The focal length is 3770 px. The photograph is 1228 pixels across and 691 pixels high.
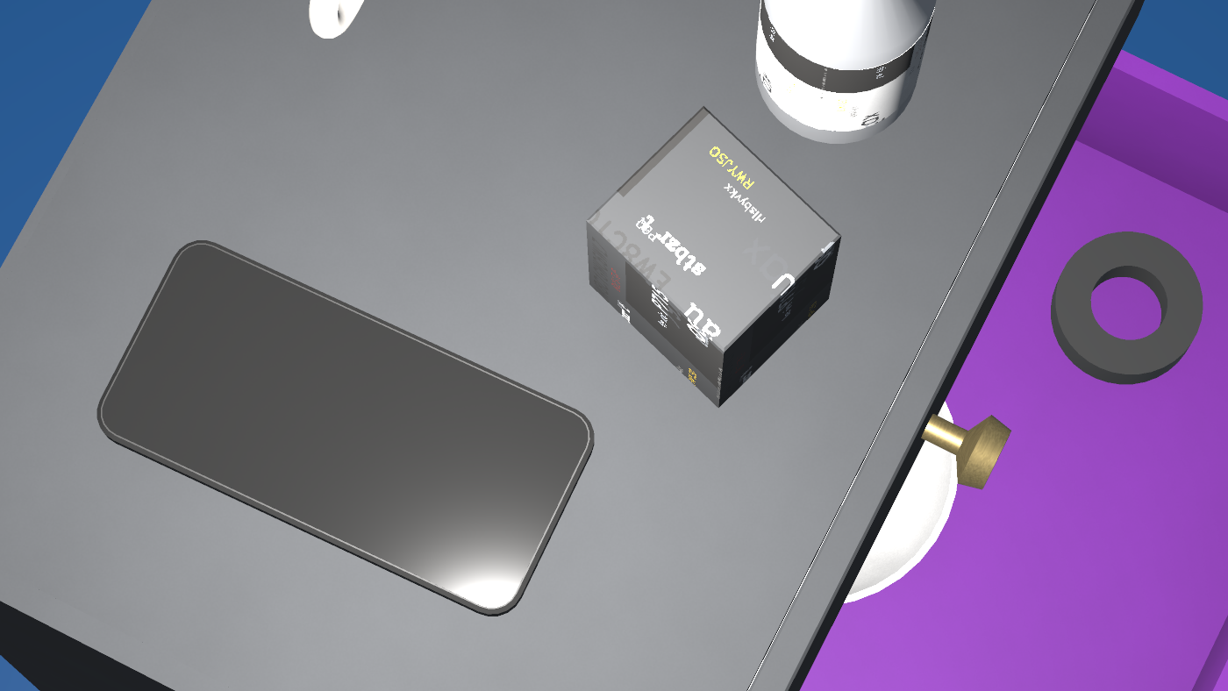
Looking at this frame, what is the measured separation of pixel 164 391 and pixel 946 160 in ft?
0.919

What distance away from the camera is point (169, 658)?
4.144ft

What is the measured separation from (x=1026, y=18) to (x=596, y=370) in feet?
0.641

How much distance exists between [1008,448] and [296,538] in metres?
0.409

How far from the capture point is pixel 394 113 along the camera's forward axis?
130.7 cm

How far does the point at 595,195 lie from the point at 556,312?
0.143 ft

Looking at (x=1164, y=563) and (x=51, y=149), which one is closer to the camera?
(x=1164, y=563)

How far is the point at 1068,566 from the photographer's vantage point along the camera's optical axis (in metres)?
1.566

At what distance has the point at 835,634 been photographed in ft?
5.119

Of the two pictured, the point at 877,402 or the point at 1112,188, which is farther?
the point at 1112,188

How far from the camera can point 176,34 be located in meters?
1.314

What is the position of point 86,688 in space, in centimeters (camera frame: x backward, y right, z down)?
(-147.9, -20.7, 13.5)

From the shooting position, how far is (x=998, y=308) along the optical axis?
1.592 m

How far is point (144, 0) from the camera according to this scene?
195.0 cm

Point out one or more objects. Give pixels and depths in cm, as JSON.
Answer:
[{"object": "phone", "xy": [346, 427], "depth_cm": 127.3}]

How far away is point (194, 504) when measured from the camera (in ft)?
4.185

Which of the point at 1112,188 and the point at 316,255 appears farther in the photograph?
the point at 1112,188

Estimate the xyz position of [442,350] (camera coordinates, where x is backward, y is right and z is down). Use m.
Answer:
(-1.280, -0.058, 0.002)
